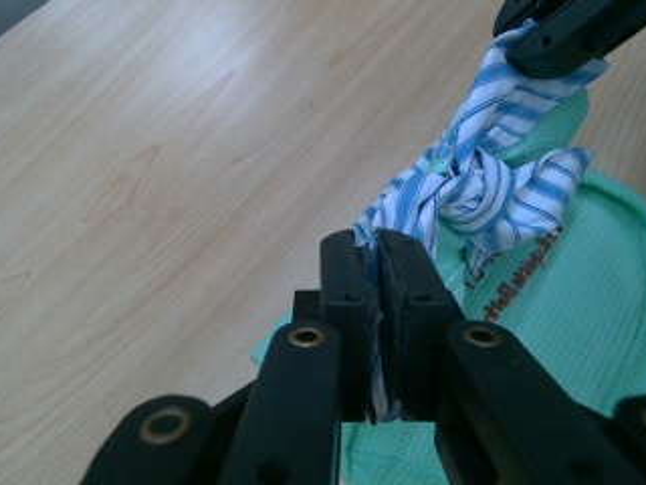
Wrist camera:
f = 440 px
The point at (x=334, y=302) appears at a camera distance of 3 inches.
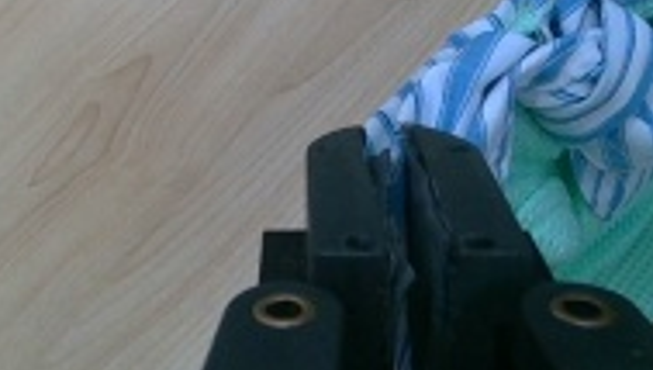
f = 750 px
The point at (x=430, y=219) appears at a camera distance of 3 inches.
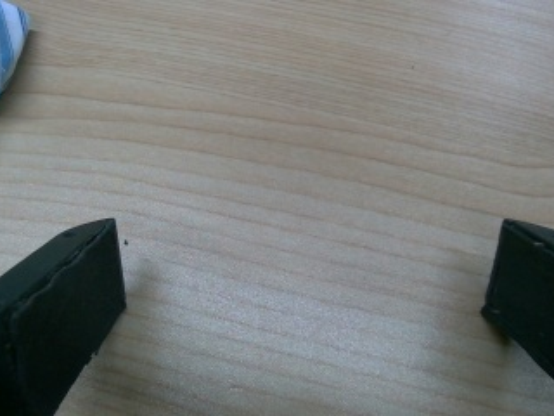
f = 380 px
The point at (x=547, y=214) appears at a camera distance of 4 inches.
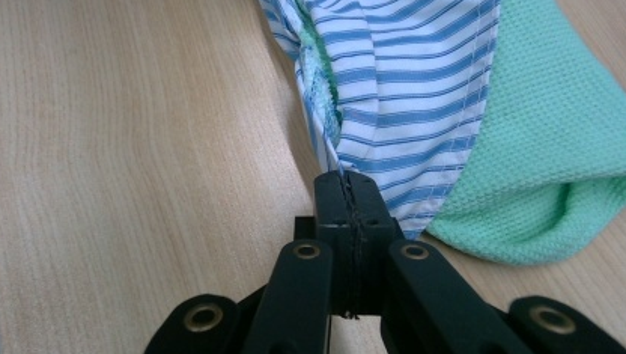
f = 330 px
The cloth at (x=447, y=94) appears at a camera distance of 5 inches.
